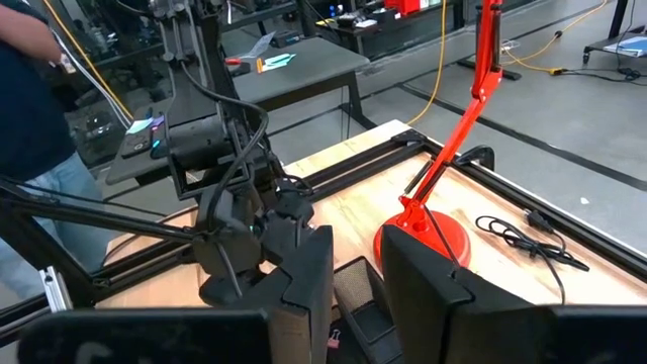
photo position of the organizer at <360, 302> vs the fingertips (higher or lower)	lower
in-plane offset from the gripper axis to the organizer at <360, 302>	1.2 inches right, 10.3 inches down
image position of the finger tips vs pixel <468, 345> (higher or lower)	higher
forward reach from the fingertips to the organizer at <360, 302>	10.7 inches
